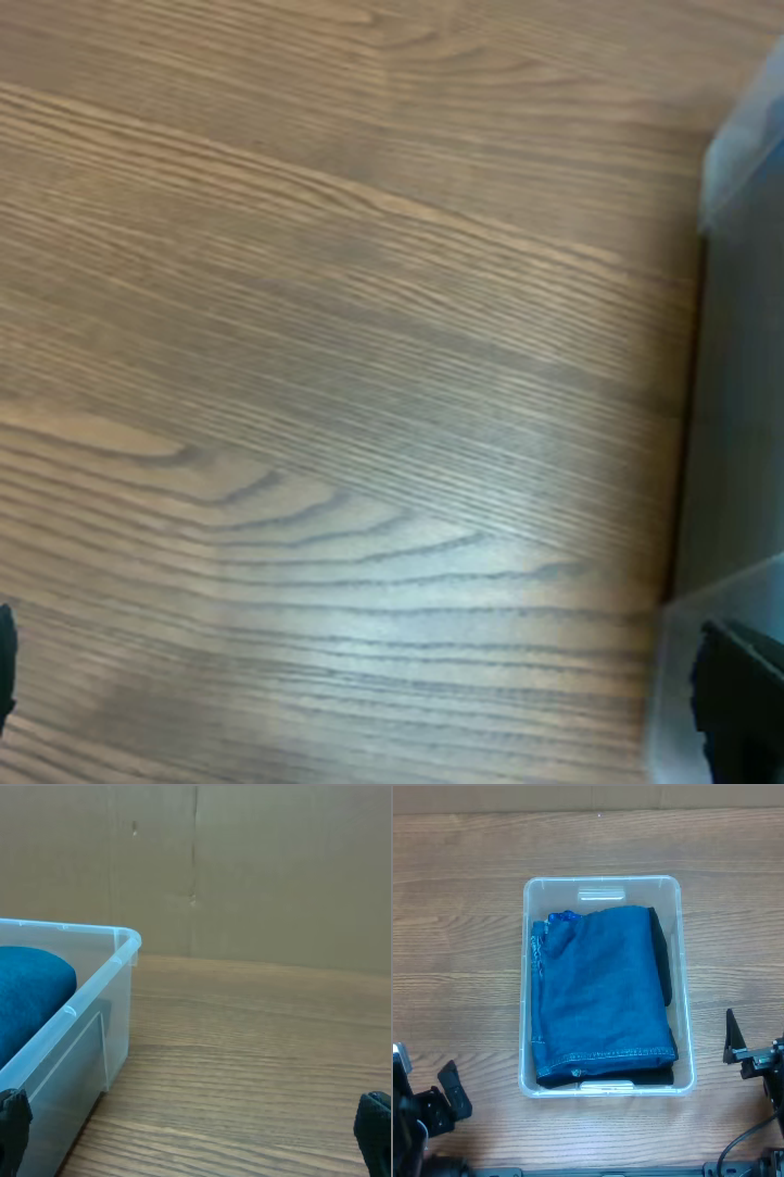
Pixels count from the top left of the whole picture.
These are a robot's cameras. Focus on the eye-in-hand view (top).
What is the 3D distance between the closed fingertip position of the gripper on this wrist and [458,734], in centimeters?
21.7

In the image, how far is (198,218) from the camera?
35.0 centimetres

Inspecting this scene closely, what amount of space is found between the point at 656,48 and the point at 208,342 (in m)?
0.334

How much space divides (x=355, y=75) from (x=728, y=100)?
22.6cm

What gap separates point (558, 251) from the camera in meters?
0.376

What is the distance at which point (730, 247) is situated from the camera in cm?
35.4

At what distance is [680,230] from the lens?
39.4cm

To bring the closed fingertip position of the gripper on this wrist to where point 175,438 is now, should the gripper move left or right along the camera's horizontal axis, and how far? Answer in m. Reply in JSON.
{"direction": "left", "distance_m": 0.090}

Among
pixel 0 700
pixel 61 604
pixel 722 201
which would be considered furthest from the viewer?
pixel 722 201

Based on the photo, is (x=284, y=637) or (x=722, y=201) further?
(x=722, y=201)

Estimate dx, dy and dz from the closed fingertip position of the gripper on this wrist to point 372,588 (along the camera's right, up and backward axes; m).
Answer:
(-0.002, -0.049, -0.203)

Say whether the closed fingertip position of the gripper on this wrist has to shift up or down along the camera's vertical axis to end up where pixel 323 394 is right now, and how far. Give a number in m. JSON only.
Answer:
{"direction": "up", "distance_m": 0.032}

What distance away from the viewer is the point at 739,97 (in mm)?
439

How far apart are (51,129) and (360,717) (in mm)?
322

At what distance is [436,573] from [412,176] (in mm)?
206

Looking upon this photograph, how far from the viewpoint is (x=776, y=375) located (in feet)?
0.883

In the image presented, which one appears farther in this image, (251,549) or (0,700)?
(251,549)

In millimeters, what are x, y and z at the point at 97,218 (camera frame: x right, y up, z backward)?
(-146, 85, -341)

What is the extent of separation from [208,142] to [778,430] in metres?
0.296

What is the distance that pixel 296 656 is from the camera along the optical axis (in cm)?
28.3

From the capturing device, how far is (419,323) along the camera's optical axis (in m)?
0.347

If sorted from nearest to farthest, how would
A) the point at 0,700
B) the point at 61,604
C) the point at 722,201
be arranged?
the point at 0,700 → the point at 61,604 → the point at 722,201

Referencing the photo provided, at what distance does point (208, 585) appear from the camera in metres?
0.288

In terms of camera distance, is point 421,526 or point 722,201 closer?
point 421,526

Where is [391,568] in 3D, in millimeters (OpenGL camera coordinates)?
(-1, -76, -302)

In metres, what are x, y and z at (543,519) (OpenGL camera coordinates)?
(0.067, -0.057, -0.321)

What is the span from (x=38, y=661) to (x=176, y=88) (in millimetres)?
293
